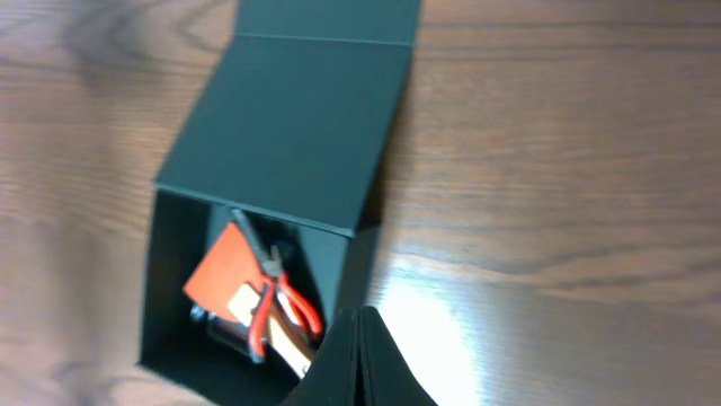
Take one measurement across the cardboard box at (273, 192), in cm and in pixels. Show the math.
Real size ≈ 20.5 cm
Edge pixels: (160, 171), (378, 213)
Apparent size = √((378 − 160)² + (213 − 171)²) = 222 px
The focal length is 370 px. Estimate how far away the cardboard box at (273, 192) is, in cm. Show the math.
Depth = focal length × real size / apparent size = 370 × 20.5 / 222 = 34.2 cm
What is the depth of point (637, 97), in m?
0.272
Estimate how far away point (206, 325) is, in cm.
40.7
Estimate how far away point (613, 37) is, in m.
0.275
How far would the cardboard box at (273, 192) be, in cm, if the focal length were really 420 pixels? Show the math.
Depth = focal length × real size / apparent size = 420 × 20.5 / 222 = 38.8 cm
